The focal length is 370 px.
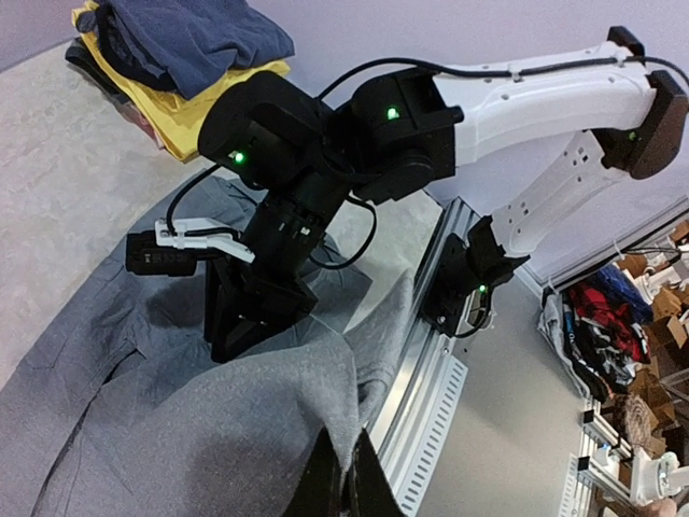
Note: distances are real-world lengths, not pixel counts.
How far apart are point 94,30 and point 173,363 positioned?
0.414 meters

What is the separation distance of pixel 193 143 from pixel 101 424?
1.135 feet

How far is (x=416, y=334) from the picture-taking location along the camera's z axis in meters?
0.497

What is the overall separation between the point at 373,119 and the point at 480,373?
445 millimetres

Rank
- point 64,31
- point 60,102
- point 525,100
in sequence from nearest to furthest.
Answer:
point 525,100 < point 60,102 < point 64,31

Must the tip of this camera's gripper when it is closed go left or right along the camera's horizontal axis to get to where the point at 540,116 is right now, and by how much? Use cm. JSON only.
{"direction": "right", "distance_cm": 14.2}

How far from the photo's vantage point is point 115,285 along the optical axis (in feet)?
1.029

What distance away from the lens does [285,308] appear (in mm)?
279

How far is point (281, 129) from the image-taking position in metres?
0.215

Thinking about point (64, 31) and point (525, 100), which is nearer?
point (525, 100)

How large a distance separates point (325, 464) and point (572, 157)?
37.8 cm

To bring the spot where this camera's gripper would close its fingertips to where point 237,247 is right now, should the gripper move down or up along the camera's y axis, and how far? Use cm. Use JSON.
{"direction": "up", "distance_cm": 5.7}

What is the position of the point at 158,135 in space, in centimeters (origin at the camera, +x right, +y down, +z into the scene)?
(-23.8, -15.2, 41.8)

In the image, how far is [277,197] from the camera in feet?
0.882

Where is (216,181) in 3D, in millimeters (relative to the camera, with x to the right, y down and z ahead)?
(-152, -87, 423)

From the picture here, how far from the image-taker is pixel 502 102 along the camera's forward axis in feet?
0.702

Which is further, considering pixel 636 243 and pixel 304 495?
pixel 636 243

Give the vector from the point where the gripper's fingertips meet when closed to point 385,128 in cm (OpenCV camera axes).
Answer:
(2.8, -13.2, 13.1)

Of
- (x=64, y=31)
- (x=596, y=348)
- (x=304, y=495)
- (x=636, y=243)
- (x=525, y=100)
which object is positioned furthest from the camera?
(x=596, y=348)

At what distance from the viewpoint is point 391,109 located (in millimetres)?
228

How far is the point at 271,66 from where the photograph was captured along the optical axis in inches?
20.07

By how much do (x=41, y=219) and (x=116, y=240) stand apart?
0.322 feet

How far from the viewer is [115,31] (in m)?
0.347

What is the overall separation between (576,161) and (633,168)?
6.6 centimetres

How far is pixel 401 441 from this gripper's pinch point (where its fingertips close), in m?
0.366

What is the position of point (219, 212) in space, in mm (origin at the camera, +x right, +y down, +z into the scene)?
(-143, -46, 408)

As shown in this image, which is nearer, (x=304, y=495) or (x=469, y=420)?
(x=304, y=495)
